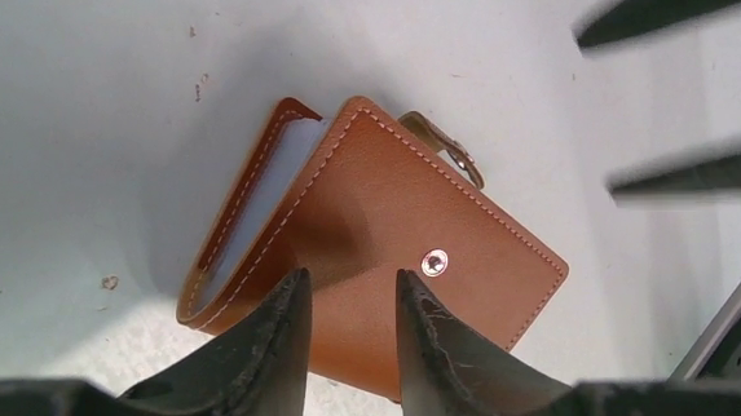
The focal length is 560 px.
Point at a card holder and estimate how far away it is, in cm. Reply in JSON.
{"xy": [352, 206], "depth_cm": 15.1}
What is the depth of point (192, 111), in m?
0.154
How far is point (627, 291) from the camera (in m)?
0.315
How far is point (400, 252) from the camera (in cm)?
16.1
